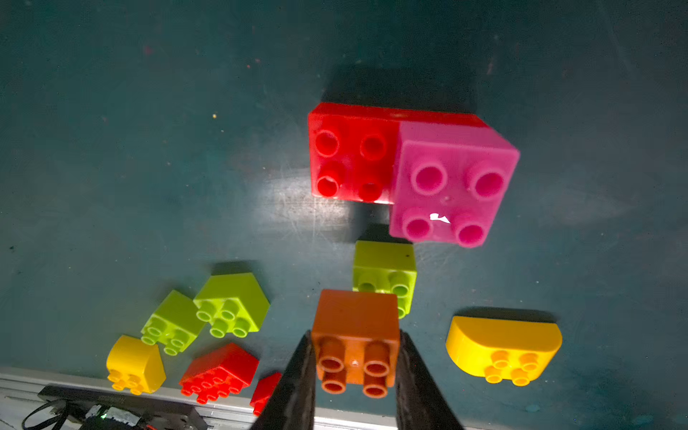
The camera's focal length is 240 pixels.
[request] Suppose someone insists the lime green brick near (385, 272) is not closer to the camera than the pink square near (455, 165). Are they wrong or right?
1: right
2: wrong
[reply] 1
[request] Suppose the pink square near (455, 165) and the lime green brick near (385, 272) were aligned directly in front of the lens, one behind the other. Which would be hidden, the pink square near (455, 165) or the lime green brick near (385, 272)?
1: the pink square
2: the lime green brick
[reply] 2
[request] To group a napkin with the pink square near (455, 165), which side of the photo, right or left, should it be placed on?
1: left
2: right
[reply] 2
